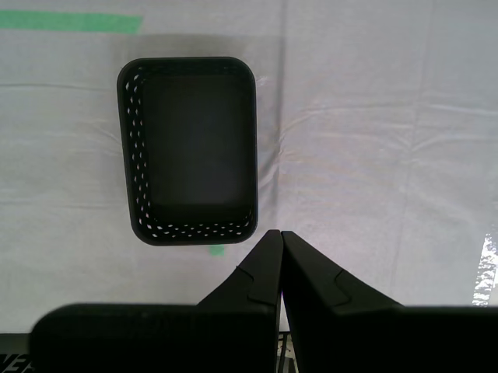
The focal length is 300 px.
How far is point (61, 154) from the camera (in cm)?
36.3
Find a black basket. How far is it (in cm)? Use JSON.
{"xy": [187, 109], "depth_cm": 35.5}
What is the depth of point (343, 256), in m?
0.41
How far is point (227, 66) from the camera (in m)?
0.32
